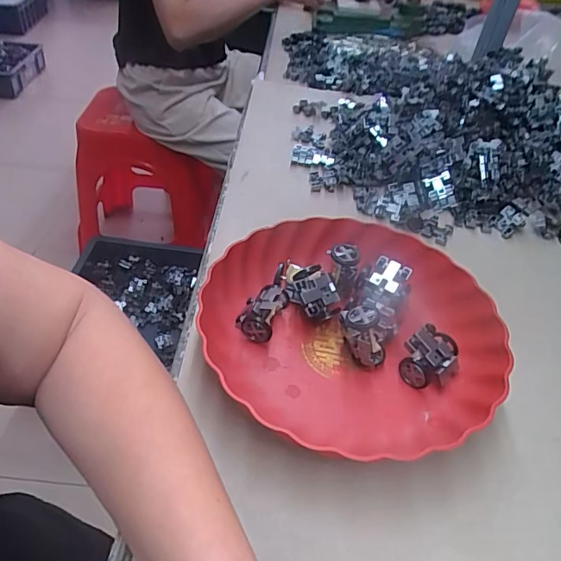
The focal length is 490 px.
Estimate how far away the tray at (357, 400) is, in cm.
42.4
